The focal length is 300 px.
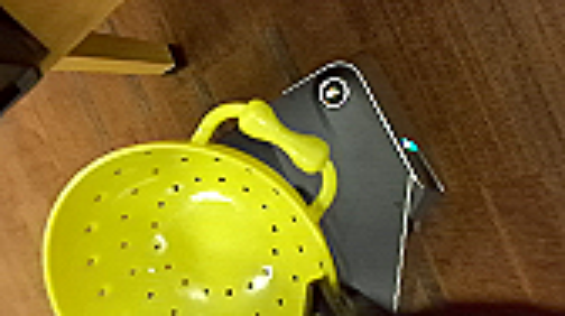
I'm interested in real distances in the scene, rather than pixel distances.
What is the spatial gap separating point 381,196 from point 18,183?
2338 millimetres

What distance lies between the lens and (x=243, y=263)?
149 millimetres

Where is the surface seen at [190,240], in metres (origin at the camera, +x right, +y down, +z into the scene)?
(-0.045, 0.040, 0.149)

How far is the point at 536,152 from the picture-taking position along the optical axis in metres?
0.674

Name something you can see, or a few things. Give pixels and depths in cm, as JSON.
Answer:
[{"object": "yellow perforated colander-like bowl", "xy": [179, 230], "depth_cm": 15.0}, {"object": "wooden floor", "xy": [489, 92], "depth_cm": 68.7}]

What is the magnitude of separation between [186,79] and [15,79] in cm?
82.2

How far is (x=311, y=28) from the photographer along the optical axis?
830 mm

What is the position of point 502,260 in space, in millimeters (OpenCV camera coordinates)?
(545, 254, 748)

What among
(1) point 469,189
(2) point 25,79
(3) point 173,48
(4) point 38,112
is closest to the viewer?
(2) point 25,79

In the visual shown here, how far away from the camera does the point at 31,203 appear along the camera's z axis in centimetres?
192.0

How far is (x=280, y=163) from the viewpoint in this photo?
64.1cm

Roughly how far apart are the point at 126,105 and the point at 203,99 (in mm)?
425

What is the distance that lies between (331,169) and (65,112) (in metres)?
1.723

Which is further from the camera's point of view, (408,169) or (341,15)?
(341,15)

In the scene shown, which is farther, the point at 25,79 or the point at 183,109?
the point at 183,109

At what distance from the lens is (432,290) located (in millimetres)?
845

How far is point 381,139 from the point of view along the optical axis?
0.519 meters

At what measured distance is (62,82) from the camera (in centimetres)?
143.2
